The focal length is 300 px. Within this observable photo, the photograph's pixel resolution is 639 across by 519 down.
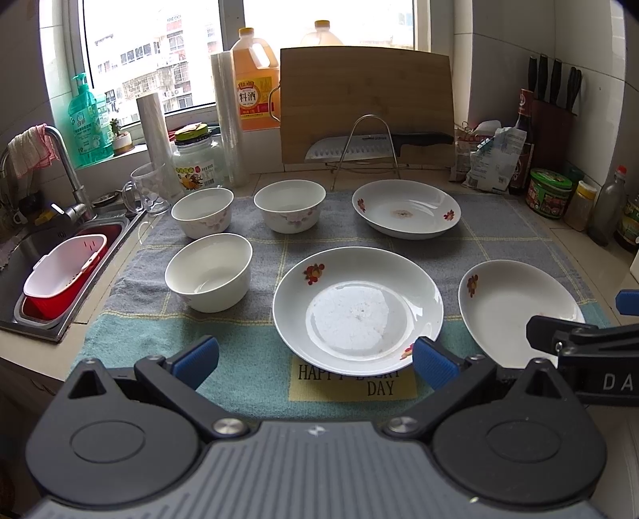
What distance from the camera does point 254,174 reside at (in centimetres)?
66.9

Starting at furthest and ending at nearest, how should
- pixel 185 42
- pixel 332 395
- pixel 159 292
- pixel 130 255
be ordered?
pixel 185 42 > pixel 130 255 > pixel 159 292 > pixel 332 395

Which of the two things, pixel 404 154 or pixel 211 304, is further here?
pixel 404 154

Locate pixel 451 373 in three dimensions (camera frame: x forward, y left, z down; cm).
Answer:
(10.0, -5.1, 4.0)

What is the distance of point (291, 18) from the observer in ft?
1.701

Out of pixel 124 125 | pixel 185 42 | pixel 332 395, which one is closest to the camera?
pixel 332 395

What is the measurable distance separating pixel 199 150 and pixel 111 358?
43.2 centimetres

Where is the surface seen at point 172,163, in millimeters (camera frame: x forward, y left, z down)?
(552, 307, -219)

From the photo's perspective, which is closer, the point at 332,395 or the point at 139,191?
the point at 332,395

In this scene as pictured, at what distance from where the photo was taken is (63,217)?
531mm

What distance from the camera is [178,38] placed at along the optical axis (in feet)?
1.833

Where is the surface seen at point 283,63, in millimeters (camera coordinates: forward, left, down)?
(493, 67, -408)

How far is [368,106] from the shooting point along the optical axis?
51.5 cm

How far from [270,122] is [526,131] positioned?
56.7cm

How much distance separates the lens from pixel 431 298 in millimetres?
308

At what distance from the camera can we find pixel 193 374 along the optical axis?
4.43 inches

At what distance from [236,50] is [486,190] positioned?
62.6cm

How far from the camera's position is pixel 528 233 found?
17.23 inches

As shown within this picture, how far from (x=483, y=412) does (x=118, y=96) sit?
1017 millimetres

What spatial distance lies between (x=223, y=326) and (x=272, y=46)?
59.8 cm

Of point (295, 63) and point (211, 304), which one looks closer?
point (211, 304)

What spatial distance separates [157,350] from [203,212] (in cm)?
28.4

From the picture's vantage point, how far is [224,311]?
34.1 cm
